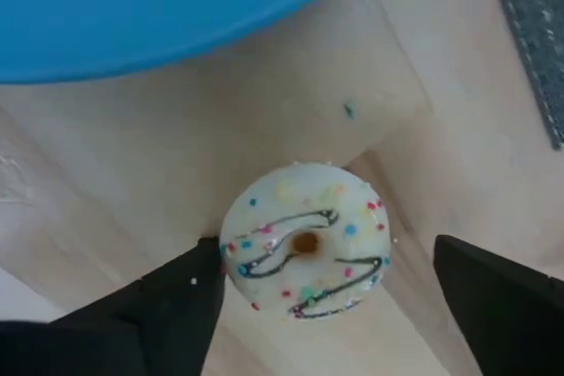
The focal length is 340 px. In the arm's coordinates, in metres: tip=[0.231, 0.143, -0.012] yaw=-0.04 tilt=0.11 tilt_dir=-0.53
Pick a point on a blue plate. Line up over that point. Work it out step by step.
Blue plate: pixel (39, 41)
Where the gripper would land: (330, 248)
Gap right in the picture ≈ -0.060 m
Gap up in the picture ≈ 0.061 m
Picture right, in the arm's axes = (cos(yaw), sin(yaw)) = (cos(-0.04), sin(-0.04)) = (0.999, -0.040)
Picture up, in the arm's axes = (-sin(yaw), cos(yaw)) = (0.040, 0.999)
Move = gap right * picture right + gap up * picture up = -0.060 * (0.999, -0.040) + 0.061 * (0.040, 0.999) = (-0.058, 0.063) m
New position = tip + move = (0.231, 0.143) + (-0.058, 0.063) = (0.173, 0.206) m
Distance to move = sqrt((-0.058)^2 + 0.063^2) = 0.086 m
Lined up to begin with (within 0.02 m)? 0.086 >= 0.02, so no
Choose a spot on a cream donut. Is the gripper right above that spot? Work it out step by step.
Cream donut: pixel (305, 236)
Where the gripper would land: (330, 248)
Gap right in the picture ≈ -0.009 m
Gap up in the picture ≈ 0.011 m
Picture right, in the arm's axes = (cos(yaw), sin(yaw)) = (cos(-0.04), sin(-0.04)) = (0.999, -0.040)
Picture up, in the arm's axes = (-sin(yaw), cos(yaw)) = (0.040, 0.999)
Move = gap right * picture right + gap up * picture up = -0.009 * (0.999, -0.040) + 0.011 * (0.040, 0.999) = (-0.009, 0.011) m
New position = tip + move = (0.231, 0.143) + (-0.009, 0.011) = (0.222, 0.154) m
Distance to move = sqrt((-0.009)^2 + 0.011^2) = 0.014 m
Lined up (within 0.02 m)? 0.014 < 0.02, so yes
